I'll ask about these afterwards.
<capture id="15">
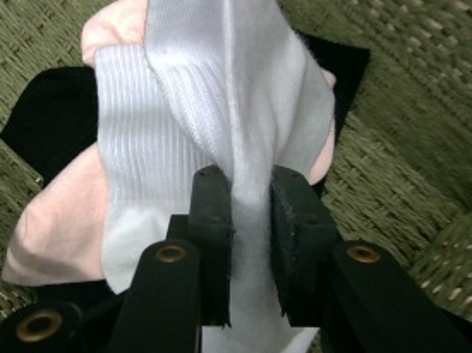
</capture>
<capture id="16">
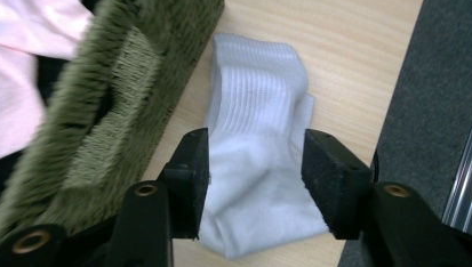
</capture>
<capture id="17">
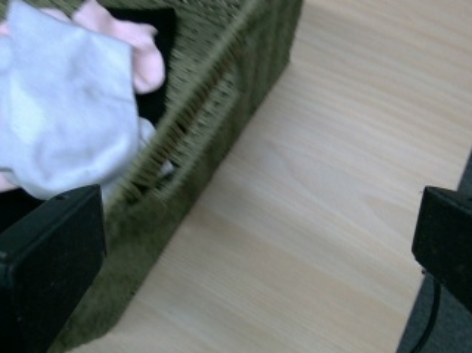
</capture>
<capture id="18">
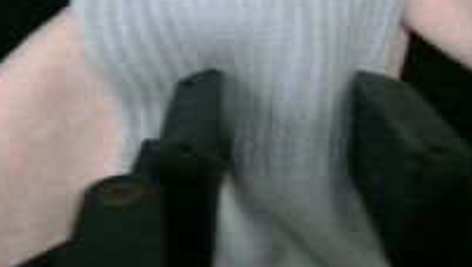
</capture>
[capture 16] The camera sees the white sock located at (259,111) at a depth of 180 mm.
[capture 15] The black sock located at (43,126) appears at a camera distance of 211 mm.
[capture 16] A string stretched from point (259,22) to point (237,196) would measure 149 mm.
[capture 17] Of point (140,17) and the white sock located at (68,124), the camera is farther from point (140,17).
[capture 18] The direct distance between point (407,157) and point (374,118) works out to 13 mm.
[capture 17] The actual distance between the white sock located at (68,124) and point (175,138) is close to 121 mm.
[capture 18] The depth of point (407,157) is 72 mm.
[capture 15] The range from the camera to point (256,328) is 109 mm.
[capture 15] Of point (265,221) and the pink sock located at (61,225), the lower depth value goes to point (265,221).
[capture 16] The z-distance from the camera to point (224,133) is 181 mm.
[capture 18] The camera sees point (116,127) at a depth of 95 mm.
